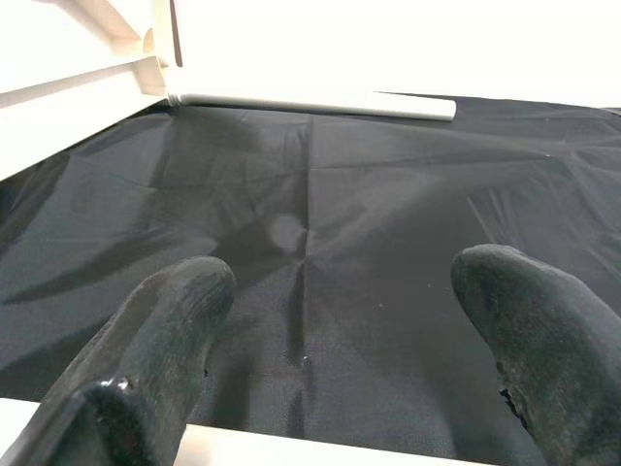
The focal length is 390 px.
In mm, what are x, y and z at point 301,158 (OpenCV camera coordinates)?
(-7, -58, 329)

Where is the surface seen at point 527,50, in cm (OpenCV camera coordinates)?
(30.6, -24.8, 54.9)

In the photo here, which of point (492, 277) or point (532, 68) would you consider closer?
point (492, 277)

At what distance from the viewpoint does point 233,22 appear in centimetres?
52.8

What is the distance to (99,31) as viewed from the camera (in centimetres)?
35.0

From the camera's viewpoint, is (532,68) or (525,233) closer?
(525,233)

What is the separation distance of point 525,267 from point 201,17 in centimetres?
56.5

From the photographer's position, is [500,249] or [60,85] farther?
[60,85]

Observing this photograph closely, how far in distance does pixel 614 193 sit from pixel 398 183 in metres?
0.16

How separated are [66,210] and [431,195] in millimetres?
235

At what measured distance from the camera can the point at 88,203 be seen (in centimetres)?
24.7

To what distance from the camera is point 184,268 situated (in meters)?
0.08

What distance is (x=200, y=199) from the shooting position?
0.865 ft

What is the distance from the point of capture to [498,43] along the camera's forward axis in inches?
21.35

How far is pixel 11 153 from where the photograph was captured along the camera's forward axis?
27.2 centimetres

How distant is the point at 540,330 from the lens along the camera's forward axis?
0.07m

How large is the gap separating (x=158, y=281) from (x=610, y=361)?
78mm

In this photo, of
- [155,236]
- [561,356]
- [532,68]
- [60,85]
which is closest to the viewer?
[561,356]

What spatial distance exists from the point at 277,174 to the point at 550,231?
0.620ft

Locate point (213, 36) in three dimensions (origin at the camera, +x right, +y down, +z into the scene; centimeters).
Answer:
(-13.2, -26.2, 53.6)

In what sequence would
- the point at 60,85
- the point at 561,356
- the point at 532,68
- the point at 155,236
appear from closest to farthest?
1. the point at 561,356
2. the point at 155,236
3. the point at 60,85
4. the point at 532,68

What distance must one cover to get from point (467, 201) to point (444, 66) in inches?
14.35

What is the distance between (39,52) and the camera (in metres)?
0.28
